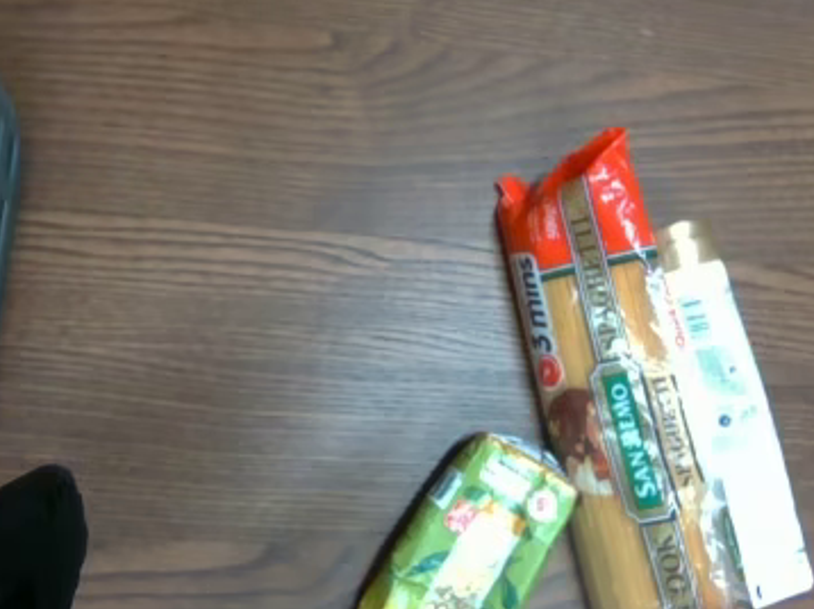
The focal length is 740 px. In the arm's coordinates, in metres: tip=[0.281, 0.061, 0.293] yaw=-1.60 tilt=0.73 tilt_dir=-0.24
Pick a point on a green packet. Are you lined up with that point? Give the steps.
Green packet: pixel (444, 598)
Where the gripper would land, going straight down: (347, 453)
Error right in the picture ≈ 0.047 m
Error up in the picture ≈ -0.066 m
Picture right, in the arm's axes = (cos(yaw), sin(yaw)) = (cos(-1.60), sin(-1.60)) = (-0.029, -1.000)
Picture up, in the arm's axes = (-sin(yaw), cos(yaw)) = (1.000, -0.029)
Move = error right * picture right + error up * picture up = 0.047 * (-0.029, -1.000) + (-0.066) * (1.000, -0.029) = (-0.067, -0.045) m
New position = tip + move = (0.281, 0.061) + (-0.067, -0.045) = (0.214, 0.016) m
Length of the move = sqrt((-0.067)^2 + (-0.045)^2) = 0.081 m
Lined up (within 0.02 m)? 0.081 >= 0.02, so no
